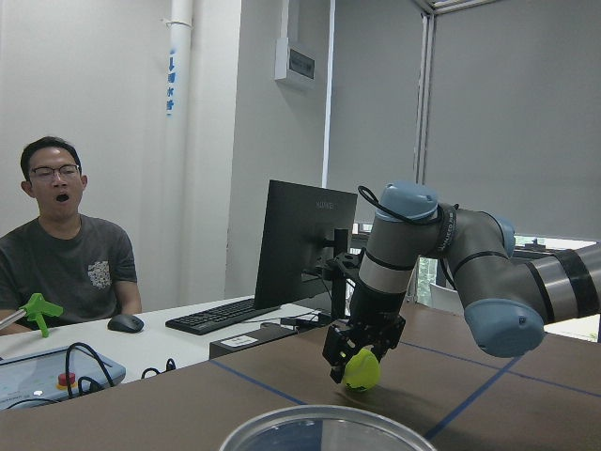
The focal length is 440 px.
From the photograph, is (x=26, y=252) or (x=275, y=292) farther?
(x=26, y=252)

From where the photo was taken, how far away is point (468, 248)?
54.9 cm

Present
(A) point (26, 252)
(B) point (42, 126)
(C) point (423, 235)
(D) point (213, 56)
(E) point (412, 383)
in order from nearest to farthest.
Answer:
1. (C) point (423, 235)
2. (E) point (412, 383)
3. (A) point (26, 252)
4. (B) point (42, 126)
5. (D) point (213, 56)

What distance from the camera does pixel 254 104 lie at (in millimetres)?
2522

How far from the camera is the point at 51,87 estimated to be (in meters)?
2.29

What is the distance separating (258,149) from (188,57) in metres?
0.68

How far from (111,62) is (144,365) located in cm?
211.1

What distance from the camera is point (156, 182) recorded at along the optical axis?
267.7 cm

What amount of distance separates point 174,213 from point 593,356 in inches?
87.00

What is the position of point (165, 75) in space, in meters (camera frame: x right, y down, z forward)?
(-0.864, -0.973, 2.795)

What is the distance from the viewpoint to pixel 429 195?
554mm

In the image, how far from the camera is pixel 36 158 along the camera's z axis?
136.2cm

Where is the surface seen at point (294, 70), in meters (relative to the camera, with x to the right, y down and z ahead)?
(-0.038, -0.959, 2.672)

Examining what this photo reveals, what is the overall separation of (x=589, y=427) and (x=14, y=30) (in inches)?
105.85

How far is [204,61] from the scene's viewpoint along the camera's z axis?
2545 millimetres

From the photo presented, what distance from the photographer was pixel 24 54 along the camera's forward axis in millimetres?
2181

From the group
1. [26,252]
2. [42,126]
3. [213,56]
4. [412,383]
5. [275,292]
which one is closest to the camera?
[412,383]

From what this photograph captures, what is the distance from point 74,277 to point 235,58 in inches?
58.60

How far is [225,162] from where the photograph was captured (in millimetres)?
2441

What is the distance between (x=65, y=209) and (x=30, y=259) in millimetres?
199

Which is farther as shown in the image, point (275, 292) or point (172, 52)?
point (172, 52)

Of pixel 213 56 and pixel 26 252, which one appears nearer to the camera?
pixel 26 252

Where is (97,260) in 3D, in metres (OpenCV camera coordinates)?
(-0.721, 0.118, 1.547)
